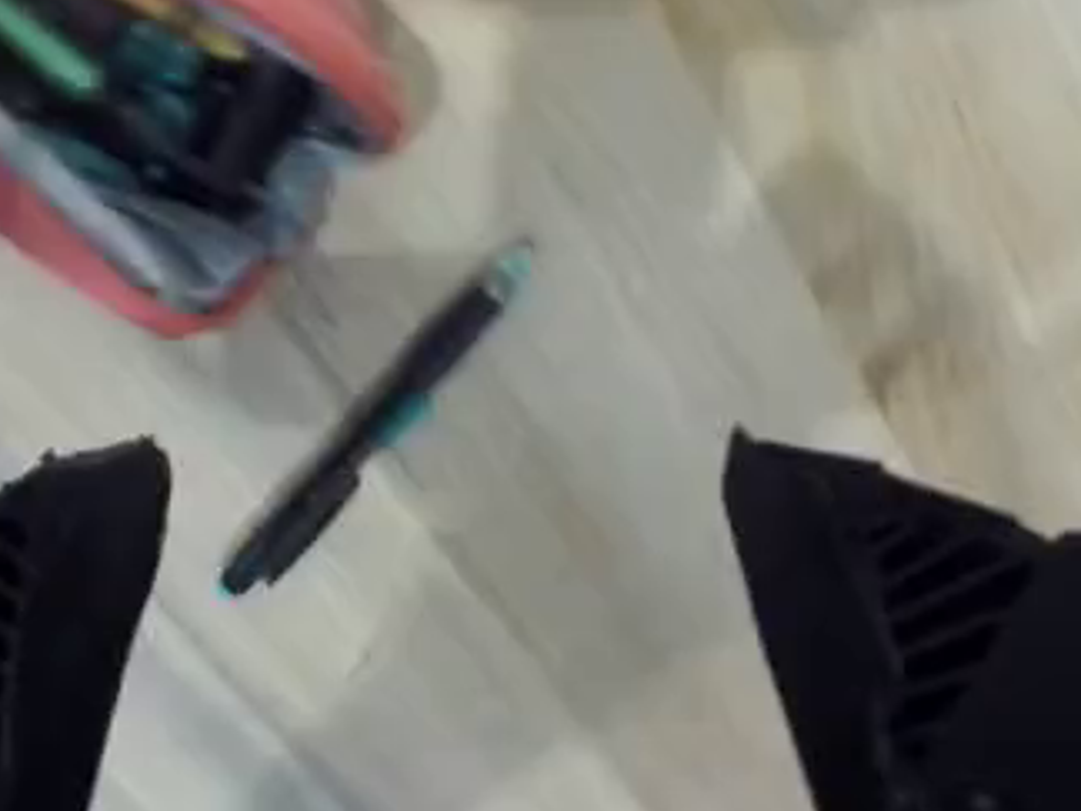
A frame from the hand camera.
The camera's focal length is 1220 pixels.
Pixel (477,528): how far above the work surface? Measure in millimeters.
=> roughly 0 mm
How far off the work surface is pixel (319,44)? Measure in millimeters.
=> roughly 77 mm
